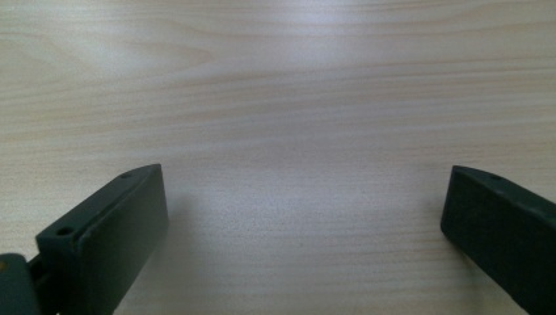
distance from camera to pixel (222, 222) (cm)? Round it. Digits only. 10
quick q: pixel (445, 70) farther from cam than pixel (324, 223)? Yes
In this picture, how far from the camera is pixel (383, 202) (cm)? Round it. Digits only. 10
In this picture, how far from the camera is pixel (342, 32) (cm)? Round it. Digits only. 14
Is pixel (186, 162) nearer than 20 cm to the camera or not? Yes
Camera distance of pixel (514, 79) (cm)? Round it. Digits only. 13
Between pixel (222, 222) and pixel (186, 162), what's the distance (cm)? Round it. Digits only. 3
